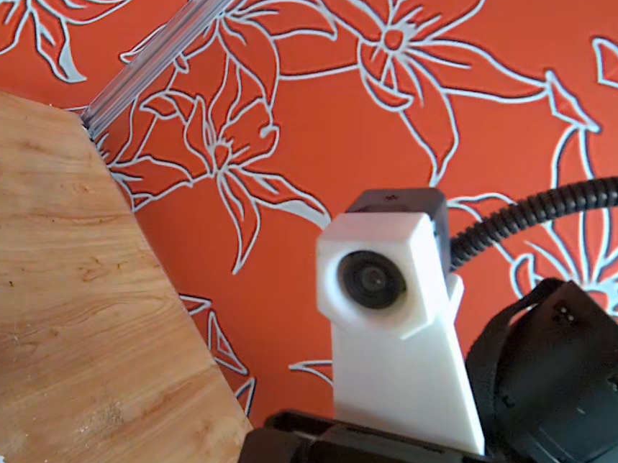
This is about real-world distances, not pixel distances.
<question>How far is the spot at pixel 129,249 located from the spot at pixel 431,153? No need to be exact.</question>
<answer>0.44 m or so.</answer>
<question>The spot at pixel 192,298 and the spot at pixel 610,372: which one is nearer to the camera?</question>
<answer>It looks like the spot at pixel 610,372 is nearer.</answer>
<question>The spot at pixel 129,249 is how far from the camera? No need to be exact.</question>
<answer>0.67 m.</answer>
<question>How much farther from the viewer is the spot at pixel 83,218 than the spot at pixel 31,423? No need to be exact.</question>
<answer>0.23 m farther.</answer>
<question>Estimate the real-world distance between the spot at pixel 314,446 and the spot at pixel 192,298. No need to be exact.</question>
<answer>About 0.67 m apart.</answer>
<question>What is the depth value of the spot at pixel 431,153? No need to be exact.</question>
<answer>Roughly 0.70 m from the viewpoint.</answer>
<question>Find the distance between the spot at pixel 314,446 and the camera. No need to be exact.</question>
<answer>About 0.16 m from the camera.</answer>
